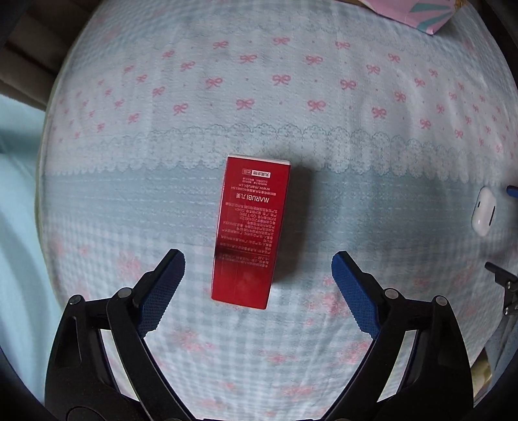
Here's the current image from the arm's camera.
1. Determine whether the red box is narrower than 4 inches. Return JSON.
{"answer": true}
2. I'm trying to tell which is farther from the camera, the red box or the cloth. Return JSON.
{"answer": "cloth"}
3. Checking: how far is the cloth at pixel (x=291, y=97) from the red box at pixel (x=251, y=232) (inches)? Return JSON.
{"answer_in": 4.4}
